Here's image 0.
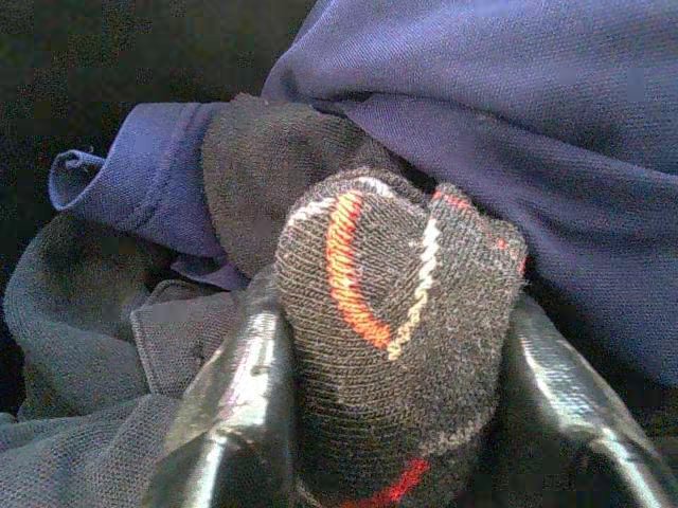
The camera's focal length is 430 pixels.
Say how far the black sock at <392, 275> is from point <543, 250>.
3.3 cm

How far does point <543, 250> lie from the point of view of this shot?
8.0 cm

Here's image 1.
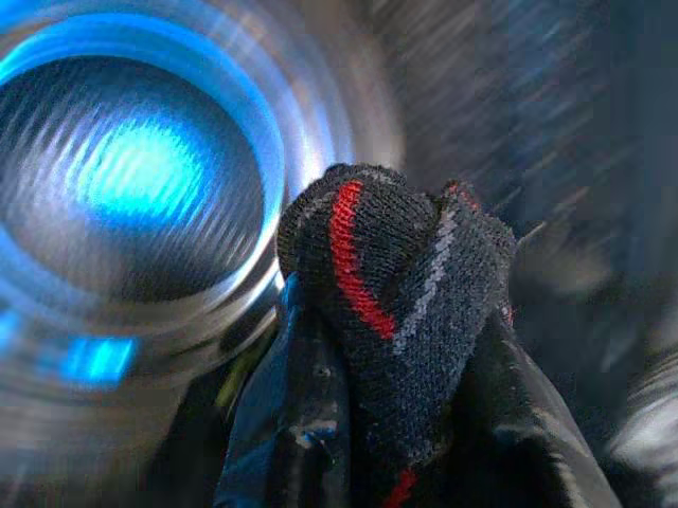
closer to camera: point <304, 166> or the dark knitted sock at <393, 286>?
the dark knitted sock at <393, 286>

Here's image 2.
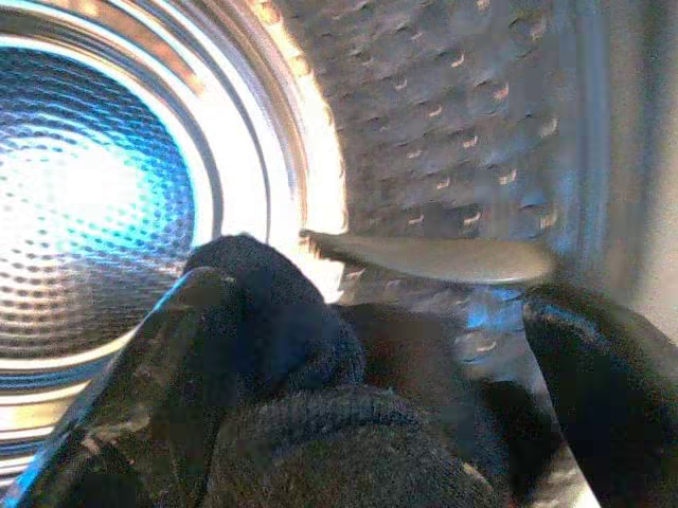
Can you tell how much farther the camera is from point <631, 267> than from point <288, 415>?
11.3 cm

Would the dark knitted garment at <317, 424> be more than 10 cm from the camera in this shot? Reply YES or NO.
NO

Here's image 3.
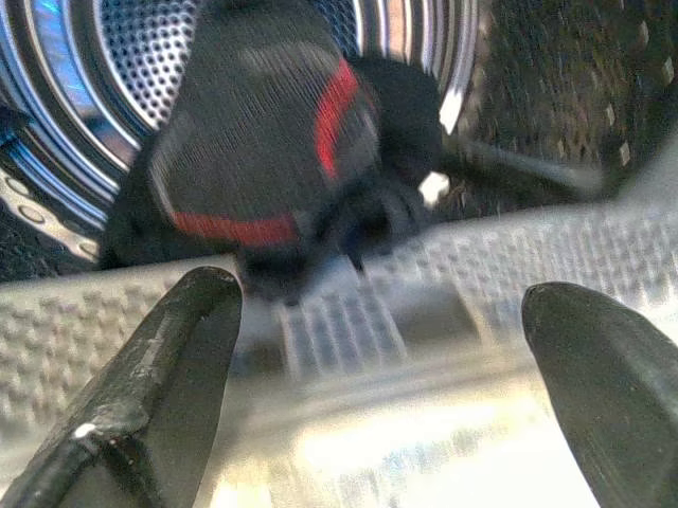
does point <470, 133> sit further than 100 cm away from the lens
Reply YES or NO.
NO

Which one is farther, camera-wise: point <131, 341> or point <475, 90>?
point <475, 90>

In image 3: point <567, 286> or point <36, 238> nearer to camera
point <567, 286>

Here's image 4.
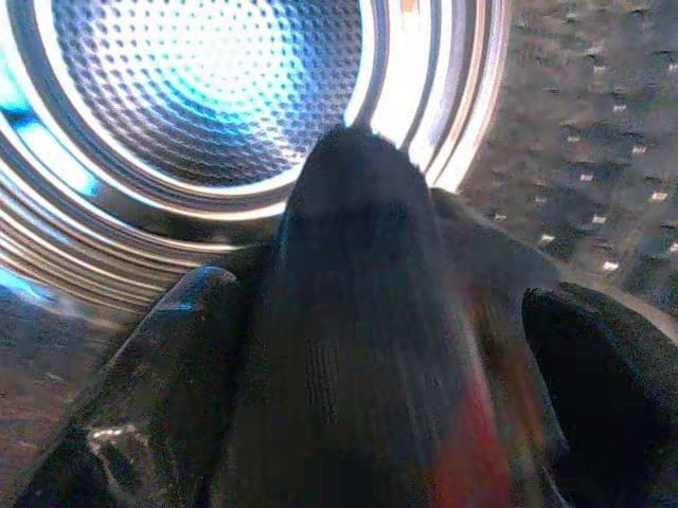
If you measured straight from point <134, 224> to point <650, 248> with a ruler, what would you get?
46.8 cm

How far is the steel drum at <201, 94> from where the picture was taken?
45.0 cm

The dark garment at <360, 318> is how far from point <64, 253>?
42.9 cm

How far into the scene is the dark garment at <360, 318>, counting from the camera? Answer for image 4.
7.9 cm

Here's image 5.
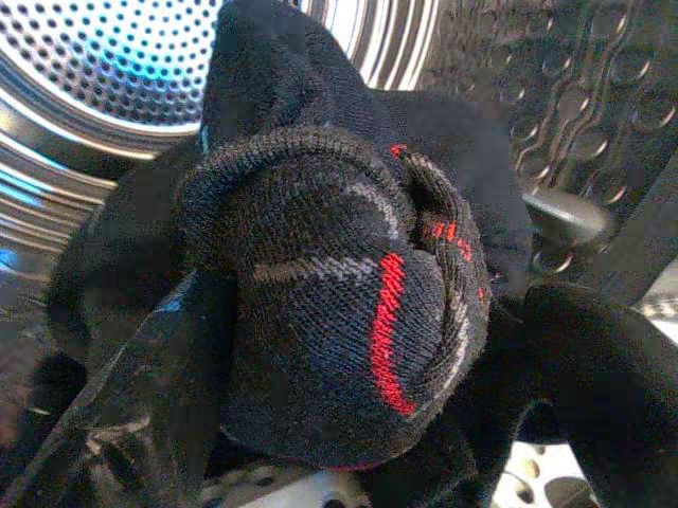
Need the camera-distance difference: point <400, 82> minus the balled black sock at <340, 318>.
47.6 cm

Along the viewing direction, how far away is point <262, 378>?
7.6 cm

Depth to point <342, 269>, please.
6.5 cm

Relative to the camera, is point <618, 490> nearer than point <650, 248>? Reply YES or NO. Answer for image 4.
YES

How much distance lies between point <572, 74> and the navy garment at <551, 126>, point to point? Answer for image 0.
0.9 cm

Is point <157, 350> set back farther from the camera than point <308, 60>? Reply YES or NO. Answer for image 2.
NO

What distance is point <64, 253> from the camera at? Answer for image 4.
41.2 cm

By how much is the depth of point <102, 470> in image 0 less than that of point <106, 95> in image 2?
37.1 cm

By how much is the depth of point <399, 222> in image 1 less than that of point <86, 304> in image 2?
40.2 cm

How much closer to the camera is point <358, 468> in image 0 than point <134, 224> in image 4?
38.4 cm

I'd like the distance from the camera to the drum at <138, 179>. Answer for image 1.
48.0 cm

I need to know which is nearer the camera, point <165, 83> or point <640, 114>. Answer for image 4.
point <640, 114>

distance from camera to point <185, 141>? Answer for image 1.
49.5 cm

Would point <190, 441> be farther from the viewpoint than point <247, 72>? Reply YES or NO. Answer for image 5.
NO

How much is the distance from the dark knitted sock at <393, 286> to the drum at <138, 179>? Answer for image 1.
49.0 cm

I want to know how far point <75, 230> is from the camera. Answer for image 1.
46.8 cm

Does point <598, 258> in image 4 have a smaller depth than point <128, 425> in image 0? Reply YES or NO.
NO

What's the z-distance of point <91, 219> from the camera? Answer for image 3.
52.6 cm

